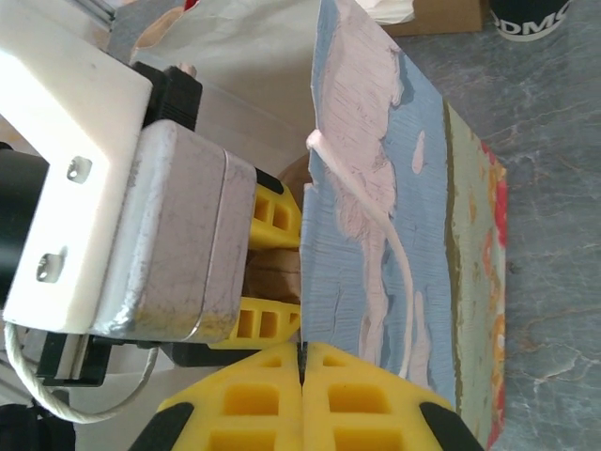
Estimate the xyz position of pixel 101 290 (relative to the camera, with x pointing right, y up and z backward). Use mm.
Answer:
(-35, -12, -63)

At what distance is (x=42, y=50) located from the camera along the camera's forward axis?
0.201 feet

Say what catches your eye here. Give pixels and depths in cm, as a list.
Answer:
- black cup [529,19]: 32.1 cm

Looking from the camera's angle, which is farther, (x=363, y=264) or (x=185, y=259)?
(x=363, y=264)

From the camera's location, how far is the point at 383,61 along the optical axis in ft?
0.497

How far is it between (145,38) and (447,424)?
598 millimetres

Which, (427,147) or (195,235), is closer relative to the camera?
(195,235)

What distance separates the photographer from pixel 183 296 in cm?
6.6

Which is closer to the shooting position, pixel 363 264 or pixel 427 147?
pixel 363 264

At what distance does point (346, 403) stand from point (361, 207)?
2.70 inches

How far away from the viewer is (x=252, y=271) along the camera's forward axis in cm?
17.9

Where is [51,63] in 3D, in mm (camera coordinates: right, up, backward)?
(-43, 27, -62)

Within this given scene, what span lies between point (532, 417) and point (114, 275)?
0.340 metres

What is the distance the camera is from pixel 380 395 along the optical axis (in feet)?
0.225

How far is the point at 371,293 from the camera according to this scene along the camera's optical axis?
12.9cm

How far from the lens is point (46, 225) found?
0.074 m

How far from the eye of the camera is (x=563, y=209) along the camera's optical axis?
0.307 metres

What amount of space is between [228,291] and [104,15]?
96.9 centimetres
